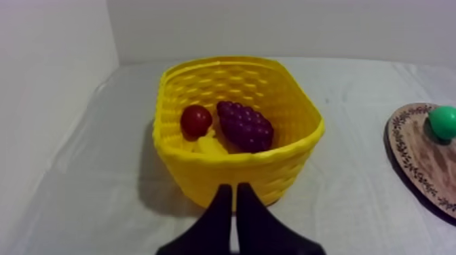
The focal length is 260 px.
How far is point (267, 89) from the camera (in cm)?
42.5
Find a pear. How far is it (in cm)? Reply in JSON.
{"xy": [445, 122], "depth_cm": 36.1}
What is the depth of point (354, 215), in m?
0.298
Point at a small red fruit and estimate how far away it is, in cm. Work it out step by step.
Pixel: (196, 121)
Endpoints: (196, 104), (196, 139)
Apparent span = 139 - 104 = 35 px
Physical span ≈ 5.6 cm
Depth = focal length * physical span / apparent span = 260 * 5.6 / 35 = 41.6 cm
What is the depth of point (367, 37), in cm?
63.7
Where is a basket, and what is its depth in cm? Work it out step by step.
Pixel: (285, 163)
Endpoints: (152, 133), (324, 128)
Apparent span = sqrt((324 - 152)^2 + (133 - 128)^2) = 172 px
Physical span ≈ 18.5 cm
Depth = focal length * physical span / apparent span = 260 * 18.5 / 172 = 28.0 cm
